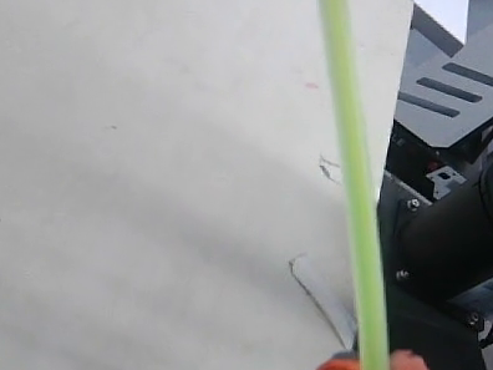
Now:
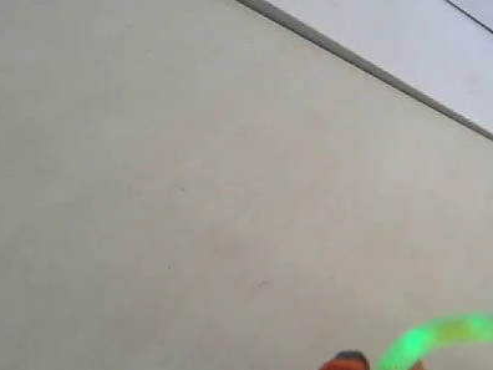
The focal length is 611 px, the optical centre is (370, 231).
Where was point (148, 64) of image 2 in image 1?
out of view
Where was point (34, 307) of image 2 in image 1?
out of view
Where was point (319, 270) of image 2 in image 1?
[58, 14]
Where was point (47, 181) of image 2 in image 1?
out of view
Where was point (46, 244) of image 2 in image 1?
out of view
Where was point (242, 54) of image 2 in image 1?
out of view
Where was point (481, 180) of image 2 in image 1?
out of view
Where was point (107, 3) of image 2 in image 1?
out of view
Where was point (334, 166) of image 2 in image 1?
out of view
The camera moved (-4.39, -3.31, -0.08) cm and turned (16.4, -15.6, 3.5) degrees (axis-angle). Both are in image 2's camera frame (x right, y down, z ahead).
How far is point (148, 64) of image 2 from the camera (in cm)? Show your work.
In image 1: out of view, so can't triangulate
Depth ≈ 49.6 cm
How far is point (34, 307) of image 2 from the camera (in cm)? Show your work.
In image 1: out of view, so can't triangulate
Depth ≈ 33.7 cm
